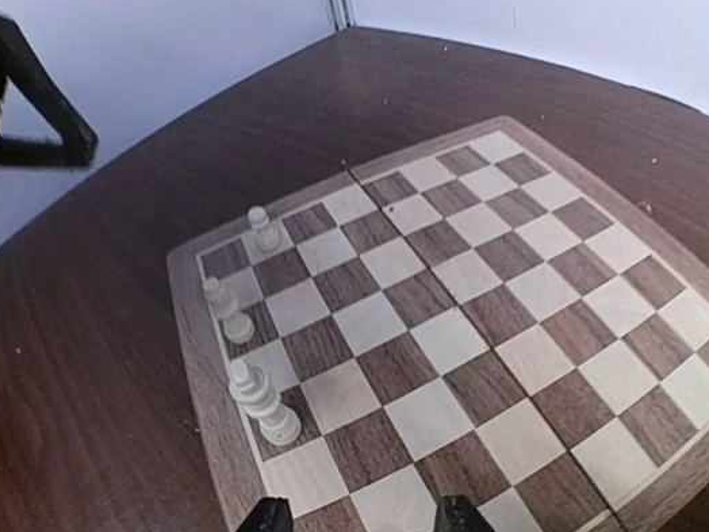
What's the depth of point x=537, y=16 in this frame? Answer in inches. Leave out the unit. 18.5
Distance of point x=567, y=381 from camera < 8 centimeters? No
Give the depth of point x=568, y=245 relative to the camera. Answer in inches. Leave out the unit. 9.6
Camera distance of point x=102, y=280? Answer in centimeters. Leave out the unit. 33.6
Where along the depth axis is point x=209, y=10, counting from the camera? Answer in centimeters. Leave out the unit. 54.4
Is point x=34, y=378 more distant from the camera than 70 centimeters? No
